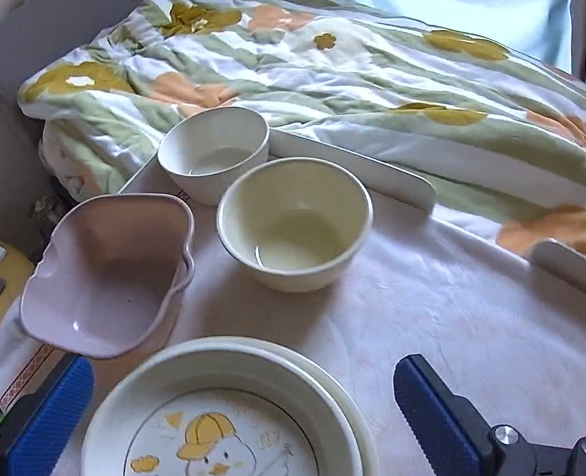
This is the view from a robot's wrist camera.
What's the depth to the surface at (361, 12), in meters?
approx. 1.187 metres
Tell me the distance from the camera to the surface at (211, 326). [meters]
approx. 0.294 metres
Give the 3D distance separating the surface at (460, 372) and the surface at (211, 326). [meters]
approx. 0.213 metres
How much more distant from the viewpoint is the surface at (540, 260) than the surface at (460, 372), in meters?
approx. 0.042 metres
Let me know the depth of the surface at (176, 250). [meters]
approx. 0.334 metres
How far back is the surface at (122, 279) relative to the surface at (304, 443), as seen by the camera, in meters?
approx. 0.113 metres
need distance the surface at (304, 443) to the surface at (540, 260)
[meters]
approx. 0.275 metres
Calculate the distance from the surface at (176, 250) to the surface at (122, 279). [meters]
approx. 0.064 metres
